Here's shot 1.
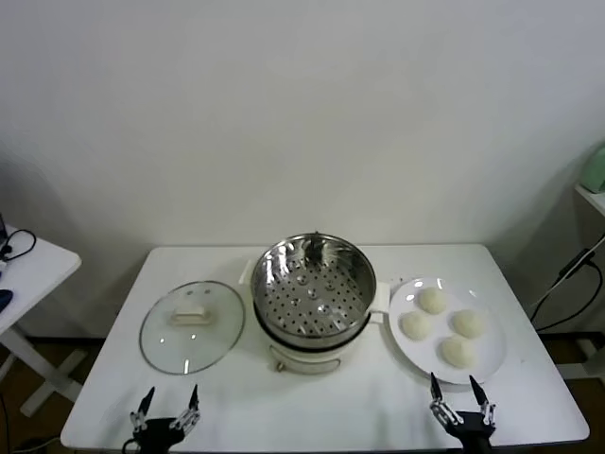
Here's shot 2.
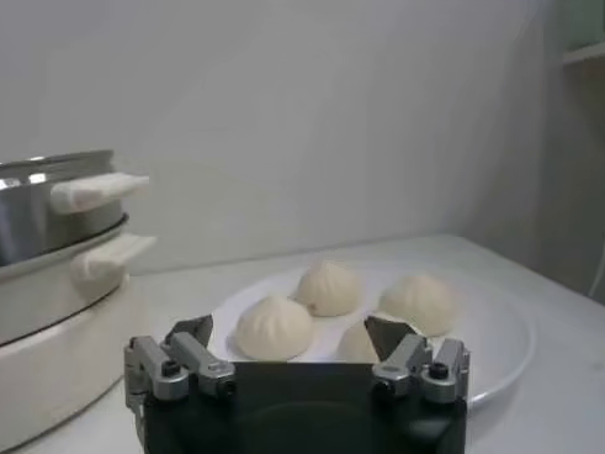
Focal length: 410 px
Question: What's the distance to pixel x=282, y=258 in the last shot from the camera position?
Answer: 69.8 cm

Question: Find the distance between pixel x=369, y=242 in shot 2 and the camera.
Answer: 73.7 cm

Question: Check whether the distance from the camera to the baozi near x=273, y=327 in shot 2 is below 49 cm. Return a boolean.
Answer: true

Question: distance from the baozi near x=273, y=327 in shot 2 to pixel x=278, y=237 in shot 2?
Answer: 31.8 cm

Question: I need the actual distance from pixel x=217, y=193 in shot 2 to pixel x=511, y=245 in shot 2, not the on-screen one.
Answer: 56.0 cm

